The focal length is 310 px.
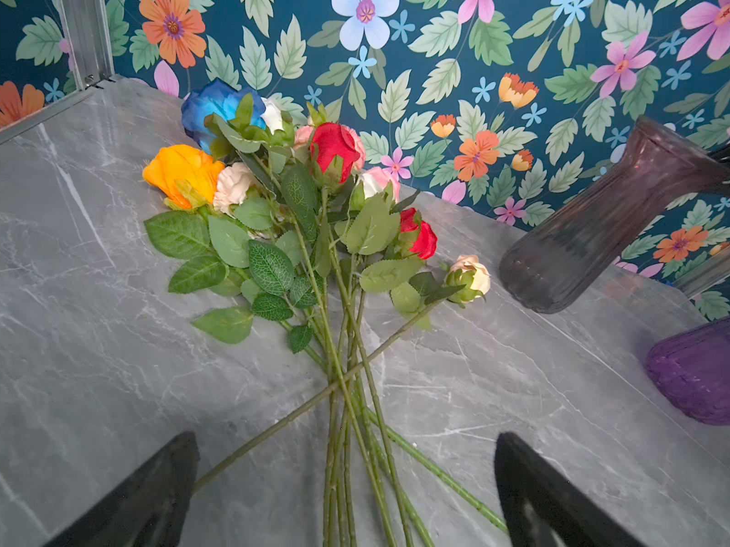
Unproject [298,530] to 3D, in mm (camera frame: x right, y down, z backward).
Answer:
(-40, 143, -178)

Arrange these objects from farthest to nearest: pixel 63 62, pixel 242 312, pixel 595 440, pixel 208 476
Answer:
1. pixel 63 62
2. pixel 595 440
3. pixel 242 312
4. pixel 208 476

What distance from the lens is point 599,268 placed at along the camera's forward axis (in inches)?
15.01

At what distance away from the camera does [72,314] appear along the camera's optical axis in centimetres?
20.5

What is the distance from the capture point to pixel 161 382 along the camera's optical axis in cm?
20.0

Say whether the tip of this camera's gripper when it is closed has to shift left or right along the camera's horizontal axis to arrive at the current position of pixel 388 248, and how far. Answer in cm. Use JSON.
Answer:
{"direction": "right", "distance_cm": 2.7}

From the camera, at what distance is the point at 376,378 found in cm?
26.5

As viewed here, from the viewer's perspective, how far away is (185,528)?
0.523ft

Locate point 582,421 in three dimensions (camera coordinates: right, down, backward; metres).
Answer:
(0.227, 0.145, -0.329)

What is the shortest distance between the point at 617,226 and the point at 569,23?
0.276 metres

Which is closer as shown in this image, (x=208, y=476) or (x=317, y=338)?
(x=208, y=476)

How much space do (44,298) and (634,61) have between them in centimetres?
72.1

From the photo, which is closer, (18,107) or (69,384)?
(69,384)

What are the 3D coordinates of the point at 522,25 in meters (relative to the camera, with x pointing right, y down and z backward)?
(0.210, -0.312, -0.422)

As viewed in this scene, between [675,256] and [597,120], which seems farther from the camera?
[675,256]

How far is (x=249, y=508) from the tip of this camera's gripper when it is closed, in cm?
12.9

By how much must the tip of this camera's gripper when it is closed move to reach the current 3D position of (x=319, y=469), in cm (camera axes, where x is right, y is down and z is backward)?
(-2.7, 7.3, -10.8)

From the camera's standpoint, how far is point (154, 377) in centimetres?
19.9

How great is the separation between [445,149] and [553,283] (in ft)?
0.873

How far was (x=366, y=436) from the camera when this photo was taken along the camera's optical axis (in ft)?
0.749

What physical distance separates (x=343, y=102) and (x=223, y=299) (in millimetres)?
353

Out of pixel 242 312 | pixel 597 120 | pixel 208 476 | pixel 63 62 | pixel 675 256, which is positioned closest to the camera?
pixel 208 476

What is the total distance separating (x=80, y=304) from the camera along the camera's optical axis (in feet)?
0.691

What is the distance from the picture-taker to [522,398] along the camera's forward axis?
1.039 ft

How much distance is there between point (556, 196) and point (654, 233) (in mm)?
245

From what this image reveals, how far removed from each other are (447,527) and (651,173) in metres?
0.351

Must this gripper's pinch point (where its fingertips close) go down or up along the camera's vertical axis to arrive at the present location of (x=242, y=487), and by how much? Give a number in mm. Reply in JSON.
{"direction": "down", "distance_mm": 70}
